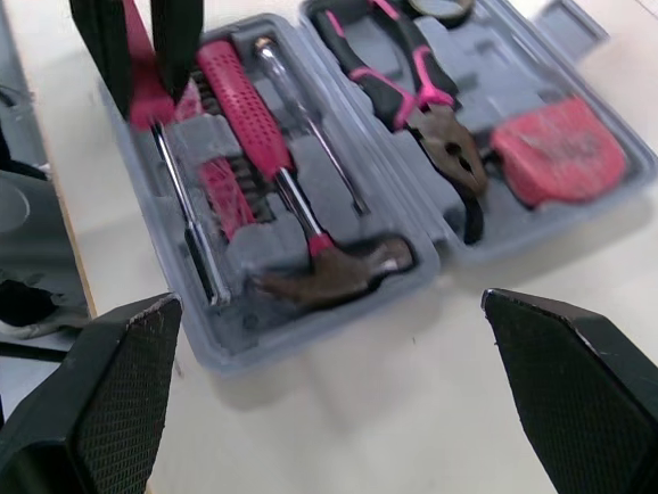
If a person has spotted the pink tape measure, is looking rightward in the picture the right advice for finding the thin tester?
=> no
In a mirror-image copy of this picture, where would the pink tape measure be relative to the thin tester: left or right?
=> left
